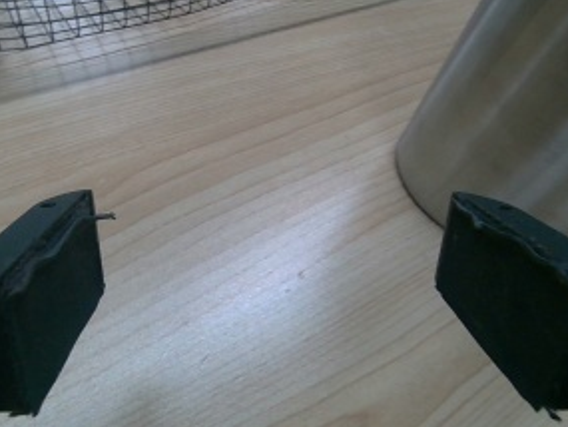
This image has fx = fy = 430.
what depth is the surface at (x=495, y=40) at
I need it in mm.
Looks like 152 millimetres.
The surface at (x=317, y=328) is how far from the camera, in mm?
Somewhere near 161 millimetres.
Length of the straight line joining the surface at (x=351, y=198) and the surface at (x=216, y=322), in mm?
The distance is about 85 millimetres.
closer to camera: the surface at (x=224, y=384) or the surface at (x=351, y=198)?
The nearer one is the surface at (x=224, y=384).
Okay, the surface at (x=407, y=6) versus the surface at (x=216, y=322): which one's closer to the camera?
The surface at (x=216, y=322) is closest.
Where along the depth axis is the surface at (x=192, y=376), counting from the camera, in mm?
141 millimetres, roughly.
In three-dimensional space, how far apart are the surface at (x=224, y=384) and the surface at (x=317, y=328), in mm?
The distance is about 40 millimetres.
